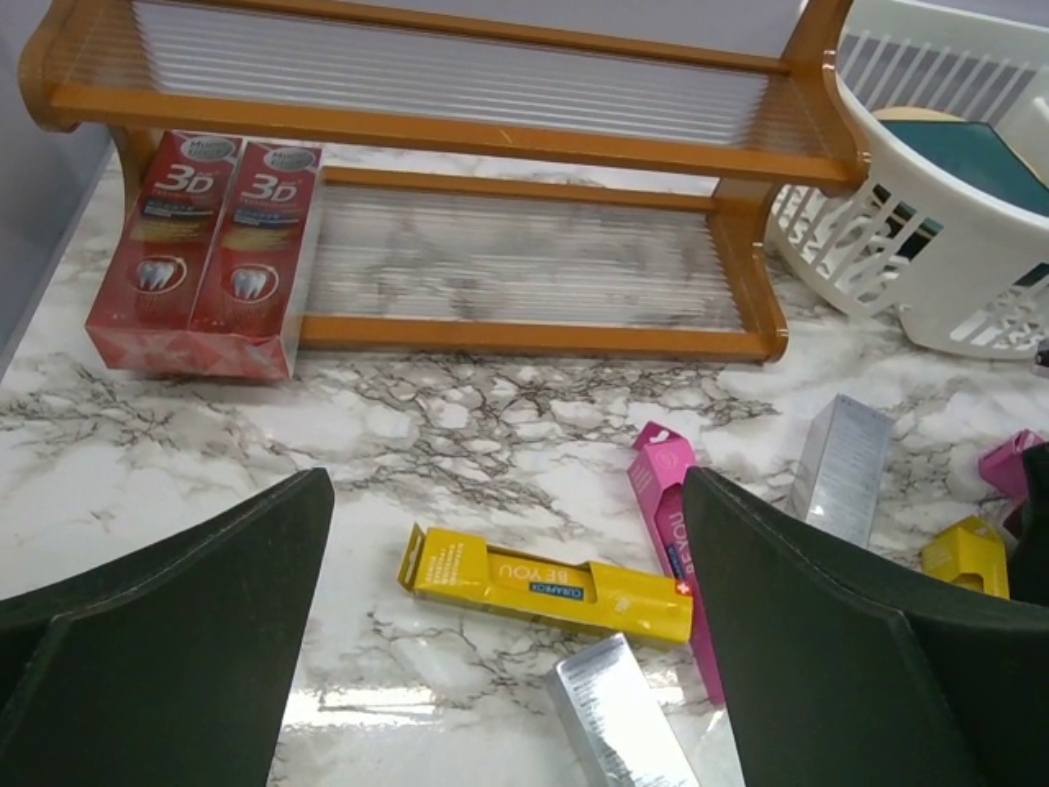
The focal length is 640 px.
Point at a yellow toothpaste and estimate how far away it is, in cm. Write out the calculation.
Position in the image: (449, 566)
Endpoints: (406, 557), (691, 618)
Size in the image = √((691 - 406)² + (618 - 557)²) = 291 px
Physical size ≈ 16.7 cm
Distance = focal length × physical size / size in the image = 640 × 16.7 / 291 = 36.7 cm
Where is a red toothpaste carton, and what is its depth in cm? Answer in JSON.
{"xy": [246, 320], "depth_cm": 38.8}
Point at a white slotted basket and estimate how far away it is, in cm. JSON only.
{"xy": [967, 294], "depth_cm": 50.2}
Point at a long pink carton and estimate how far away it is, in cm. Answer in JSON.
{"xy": [661, 466], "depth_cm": 41.5}
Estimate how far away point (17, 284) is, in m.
0.46
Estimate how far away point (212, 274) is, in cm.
40.4
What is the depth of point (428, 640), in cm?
36.8
